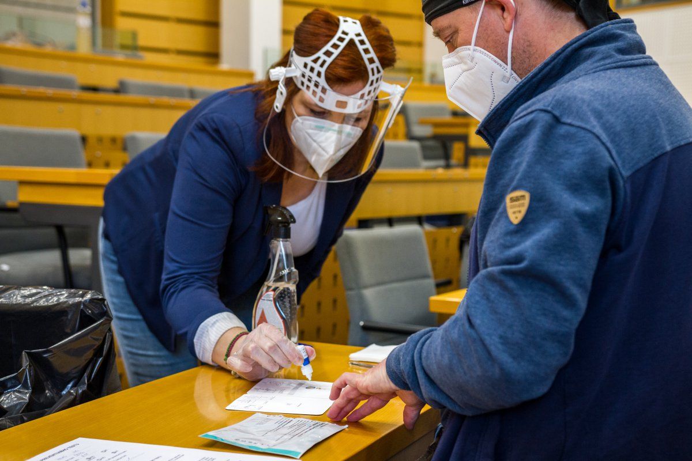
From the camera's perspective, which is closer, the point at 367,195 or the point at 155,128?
the point at 367,195

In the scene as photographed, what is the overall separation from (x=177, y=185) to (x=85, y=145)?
11.0 ft

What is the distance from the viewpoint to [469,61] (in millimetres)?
1018

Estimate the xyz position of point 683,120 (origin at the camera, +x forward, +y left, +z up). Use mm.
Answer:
(820, -380, 124)

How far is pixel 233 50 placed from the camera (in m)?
10.2

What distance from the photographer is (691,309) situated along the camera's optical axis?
0.81 metres

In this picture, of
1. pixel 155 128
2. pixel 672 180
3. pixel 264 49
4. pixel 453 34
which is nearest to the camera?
pixel 672 180

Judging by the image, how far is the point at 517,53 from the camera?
94 centimetres

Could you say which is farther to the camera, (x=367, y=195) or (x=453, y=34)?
(x=367, y=195)

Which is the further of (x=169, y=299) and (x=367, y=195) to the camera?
(x=367, y=195)

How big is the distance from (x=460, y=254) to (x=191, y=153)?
2.44 meters

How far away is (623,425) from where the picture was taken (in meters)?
0.80

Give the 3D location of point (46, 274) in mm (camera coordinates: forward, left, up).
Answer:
(2932, 1202, -175)

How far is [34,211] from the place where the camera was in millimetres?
2648

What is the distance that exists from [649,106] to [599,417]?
34 cm

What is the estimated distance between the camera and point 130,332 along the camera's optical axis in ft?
5.74

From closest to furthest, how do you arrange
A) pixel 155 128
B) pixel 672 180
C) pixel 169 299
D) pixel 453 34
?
pixel 672 180, pixel 453 34, pixel 169 299, pixel 155 128

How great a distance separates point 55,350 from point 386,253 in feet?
5.06

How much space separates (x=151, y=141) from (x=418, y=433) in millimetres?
2475

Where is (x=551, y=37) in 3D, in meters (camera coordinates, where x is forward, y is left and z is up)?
(0.90, -0.25, 0.24)

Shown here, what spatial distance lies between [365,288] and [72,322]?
1356 millimetres

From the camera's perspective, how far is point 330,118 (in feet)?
5.01

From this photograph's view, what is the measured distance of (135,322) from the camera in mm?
1740
